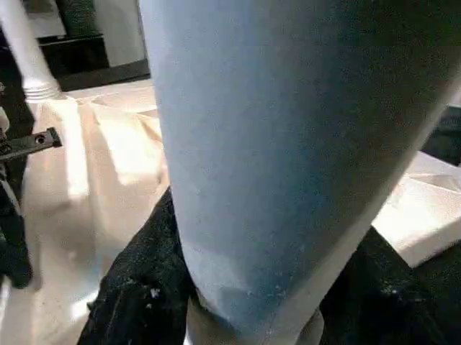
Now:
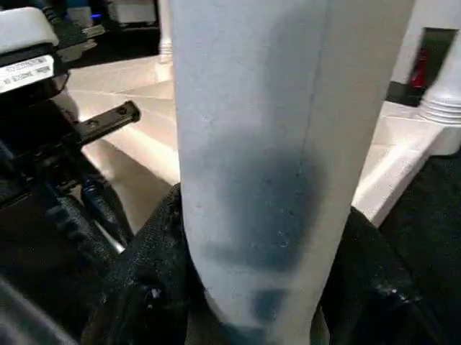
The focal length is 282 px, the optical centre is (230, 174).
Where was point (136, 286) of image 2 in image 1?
on the gripper
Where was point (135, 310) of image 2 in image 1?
on the gripper
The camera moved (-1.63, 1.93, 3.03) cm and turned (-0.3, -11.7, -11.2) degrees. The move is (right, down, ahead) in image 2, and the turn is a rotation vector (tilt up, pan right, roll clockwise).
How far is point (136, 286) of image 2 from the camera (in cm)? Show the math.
Same point in image 1: it moves with the camera, so can't triangulate
Estimated depth ≈ 6.0 cm
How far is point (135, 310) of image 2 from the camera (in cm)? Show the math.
Same point in image 1: it moves with the camera, so can't triangulate
Estimated depth ≈ 5.7 cm
